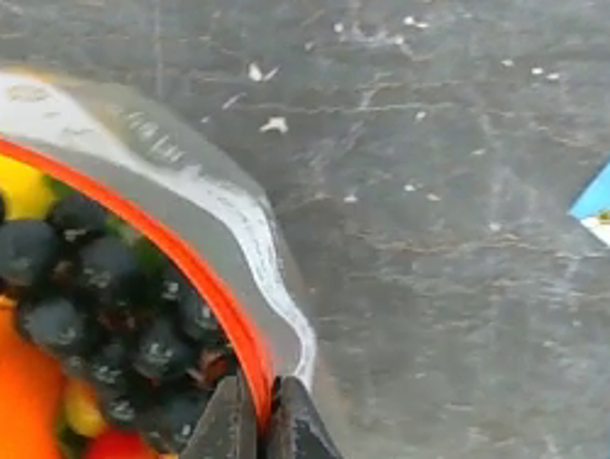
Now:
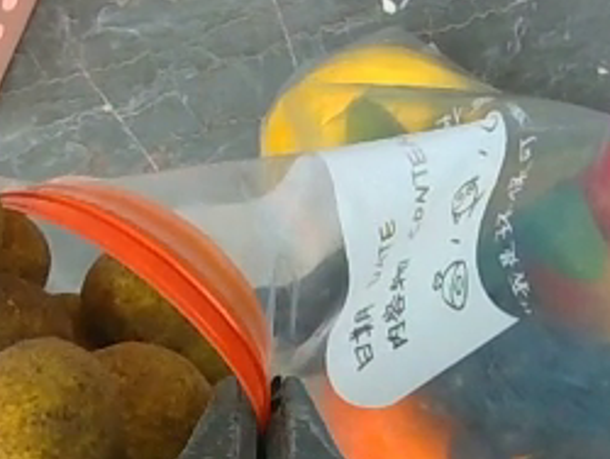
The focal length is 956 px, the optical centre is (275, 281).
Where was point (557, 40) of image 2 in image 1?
[382, 151]
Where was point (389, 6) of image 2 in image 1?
[255, 74]
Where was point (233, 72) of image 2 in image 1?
[101, 79]
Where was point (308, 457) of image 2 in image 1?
on the gripper
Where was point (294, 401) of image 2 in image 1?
on the gripper
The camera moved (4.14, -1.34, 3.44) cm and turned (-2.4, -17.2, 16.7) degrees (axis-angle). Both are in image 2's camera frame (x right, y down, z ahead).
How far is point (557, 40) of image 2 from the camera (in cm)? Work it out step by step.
Same point in image 1: (382, 151)
Lens distortion: small
With the camera's turn undone = (382, 151) rotated by (2.4, 17.2, -16.7) degrees = (636, 27)
Disparity in x = 636 - 557 = 79 px
Pixels from centre = 636 - 275 = 361 px
Depth = (focal length * move right - pixels from centre * move ahead) / disparity = (956 * 4.14 - 361 * 3.44) / 79 = (3957.84 - 1241.84) / 79 = 2716 / 79 = 34.4 cm
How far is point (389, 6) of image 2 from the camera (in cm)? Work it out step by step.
Same point in image 1: (255, 74)
Lens distortion: small
With the camera's turn undone = (255, 74) rotated by (2.4, 17.2, -16.7) degrees = (478, -3)
Disparity in x = 478 - 389 = 89 px
Pixels from centre = 478 - 275 = 203 px
Depth = (focal length * move right - pixels from centre * move ahead) / disparity = (956 * 4.14 - 203 * 3.44) / 89 = (3957.84 - 698.32) / 89 = 3259.52 / 89 = 36.6 cm
